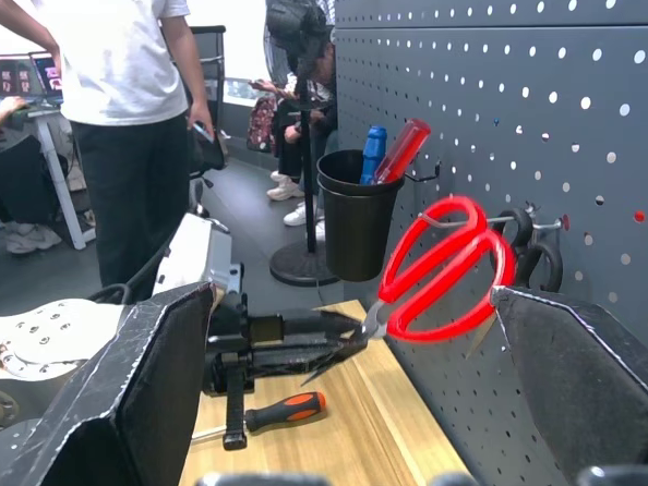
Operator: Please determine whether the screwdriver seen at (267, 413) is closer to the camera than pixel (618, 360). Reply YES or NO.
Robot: NO
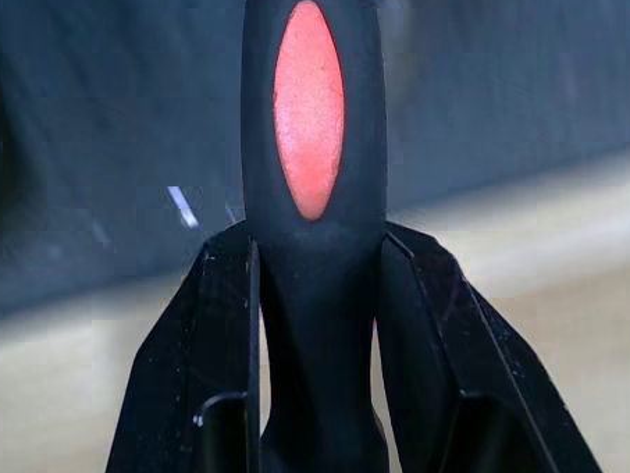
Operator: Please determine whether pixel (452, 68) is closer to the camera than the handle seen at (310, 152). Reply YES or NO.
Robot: NO
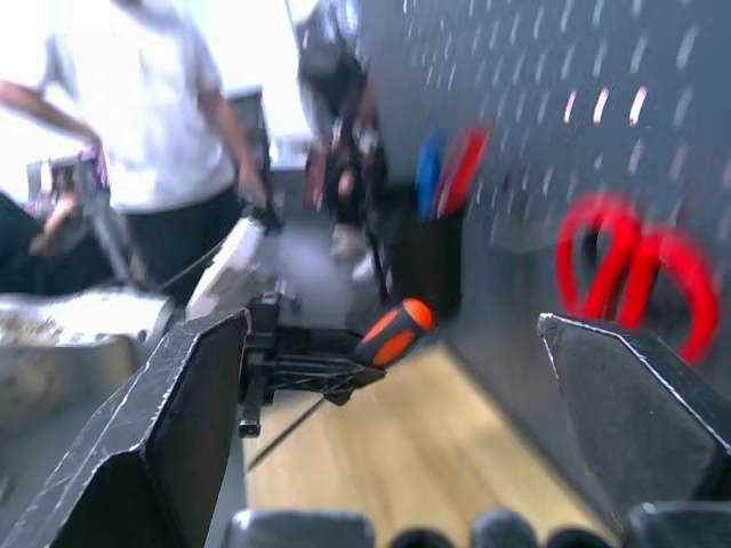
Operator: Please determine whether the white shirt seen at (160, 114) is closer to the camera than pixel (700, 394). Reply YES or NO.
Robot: NO
